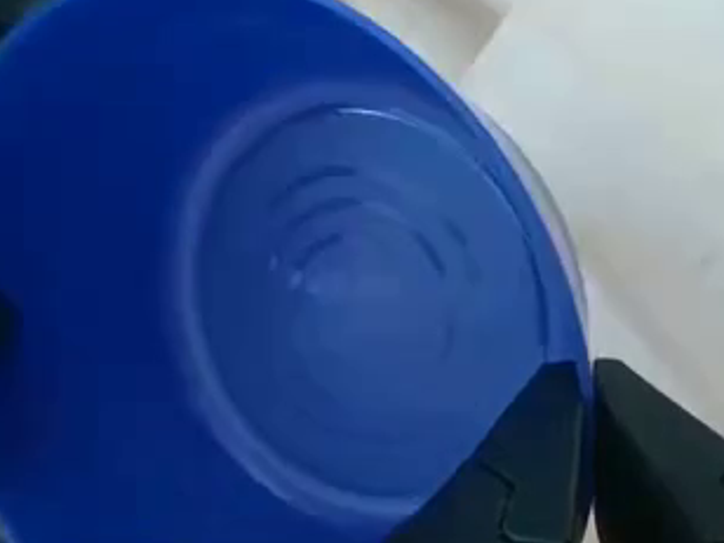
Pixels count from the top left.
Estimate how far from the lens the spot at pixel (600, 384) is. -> roughly 0.092 m
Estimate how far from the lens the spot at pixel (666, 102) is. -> roughly 0.223 m
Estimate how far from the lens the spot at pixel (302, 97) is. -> roughly 0.154 m
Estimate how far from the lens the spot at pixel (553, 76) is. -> roughly 0.274 m
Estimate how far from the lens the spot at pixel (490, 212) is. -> roughly 0.138 m
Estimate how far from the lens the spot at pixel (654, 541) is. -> roughly 0.069 m
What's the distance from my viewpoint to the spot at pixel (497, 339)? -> roughly 0.142 m
